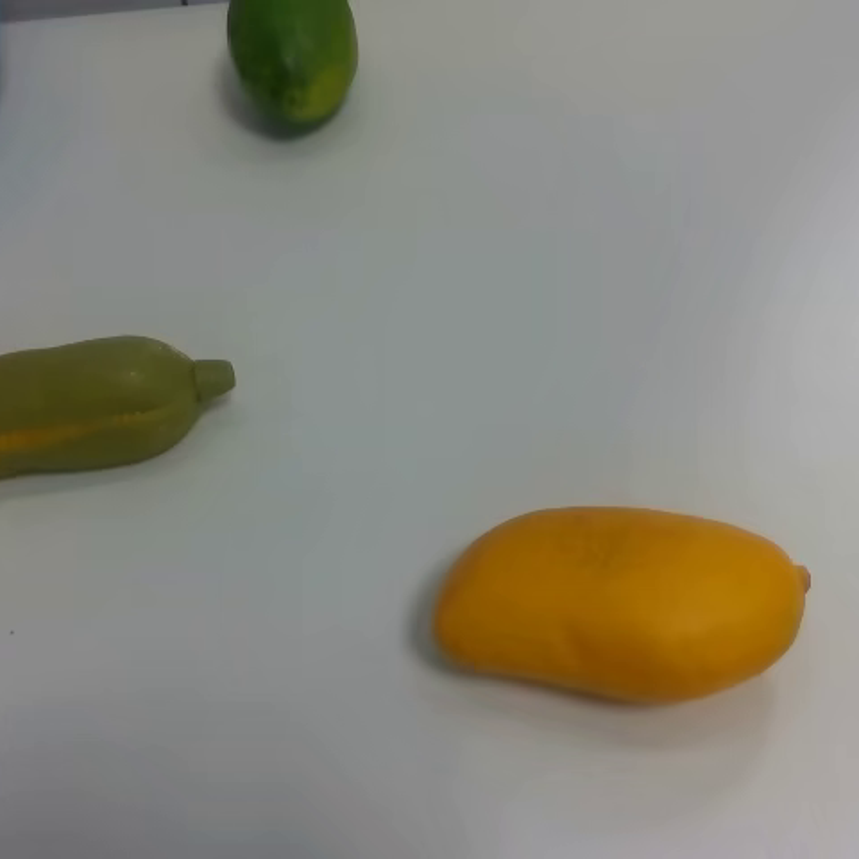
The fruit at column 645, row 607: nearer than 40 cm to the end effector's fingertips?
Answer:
Yes.
